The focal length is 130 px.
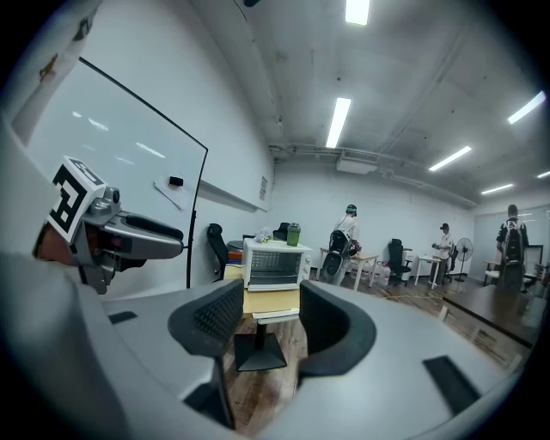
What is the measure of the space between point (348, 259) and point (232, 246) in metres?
1.931

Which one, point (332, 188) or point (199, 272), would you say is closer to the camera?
point (199, 272)

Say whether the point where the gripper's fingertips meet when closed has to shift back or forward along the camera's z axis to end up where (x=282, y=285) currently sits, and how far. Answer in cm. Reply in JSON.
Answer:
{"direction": "forward", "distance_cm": 65.3}

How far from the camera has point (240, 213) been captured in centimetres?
242.5

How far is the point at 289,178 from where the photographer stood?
371.9cm

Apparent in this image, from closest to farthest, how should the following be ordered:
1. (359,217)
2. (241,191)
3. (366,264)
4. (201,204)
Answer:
(201,204) → (241,191) → (366,264) → (359,217)

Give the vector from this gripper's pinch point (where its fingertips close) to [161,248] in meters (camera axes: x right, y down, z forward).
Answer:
(-0.129, -0.015, 0.019)

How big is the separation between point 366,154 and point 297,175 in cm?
189.8

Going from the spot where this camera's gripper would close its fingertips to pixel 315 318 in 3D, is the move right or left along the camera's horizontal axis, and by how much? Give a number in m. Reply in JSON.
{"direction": "right", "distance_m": 0.034}

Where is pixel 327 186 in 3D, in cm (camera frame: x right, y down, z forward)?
(151.4, -87.8, 342.0)

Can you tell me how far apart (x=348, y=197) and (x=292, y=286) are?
330.5 centimetres

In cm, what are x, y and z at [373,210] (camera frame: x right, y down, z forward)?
(273.6, -17.6, 304.8)

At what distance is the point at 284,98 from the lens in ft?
5.601

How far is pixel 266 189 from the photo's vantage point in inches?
132.00

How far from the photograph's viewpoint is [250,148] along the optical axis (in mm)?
2140

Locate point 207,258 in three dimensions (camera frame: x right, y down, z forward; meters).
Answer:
(-0.927, 0.573, 1.657)

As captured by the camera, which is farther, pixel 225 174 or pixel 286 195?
pixel 286 195

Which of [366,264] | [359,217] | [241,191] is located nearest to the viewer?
[241,191]

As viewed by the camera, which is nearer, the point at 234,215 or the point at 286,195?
the point at 234,215

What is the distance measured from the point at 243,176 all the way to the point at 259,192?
852 millimetres

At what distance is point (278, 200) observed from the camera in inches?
148.02

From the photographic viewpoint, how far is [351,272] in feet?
9.833

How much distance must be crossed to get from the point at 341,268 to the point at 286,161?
3222mm

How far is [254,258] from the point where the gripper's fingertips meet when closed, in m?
0.894

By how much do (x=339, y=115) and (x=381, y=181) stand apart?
265.7cm

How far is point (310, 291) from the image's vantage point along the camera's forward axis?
0.077 metres

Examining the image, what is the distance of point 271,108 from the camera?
185.4cm
